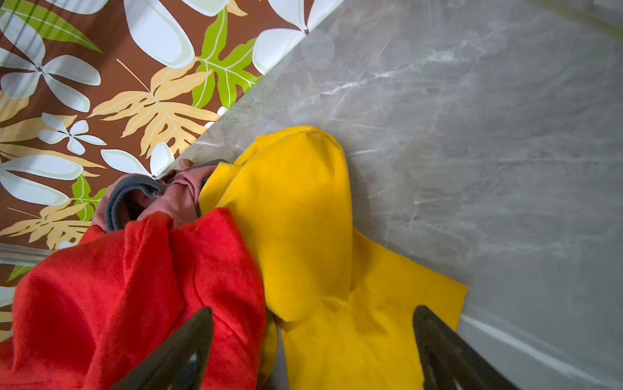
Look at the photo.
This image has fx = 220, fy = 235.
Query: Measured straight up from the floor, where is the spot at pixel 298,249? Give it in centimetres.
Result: 6.1 centimeters
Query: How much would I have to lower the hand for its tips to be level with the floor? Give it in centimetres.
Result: 10.7 centimeters
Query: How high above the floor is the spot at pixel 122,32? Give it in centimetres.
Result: 17.8 centimeters
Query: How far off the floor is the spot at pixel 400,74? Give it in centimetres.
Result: 0.0 centimeters
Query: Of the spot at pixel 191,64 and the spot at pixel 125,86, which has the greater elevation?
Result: the spot at pixel 125,86
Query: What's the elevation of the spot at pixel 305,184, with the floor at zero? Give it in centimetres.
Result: 5.1 centimeters
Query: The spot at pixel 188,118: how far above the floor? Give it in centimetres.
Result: 2.6 centimeters
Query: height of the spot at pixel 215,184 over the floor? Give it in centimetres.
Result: 7.2 centimeters
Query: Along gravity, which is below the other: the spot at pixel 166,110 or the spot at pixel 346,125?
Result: the spot at pixel 346,125
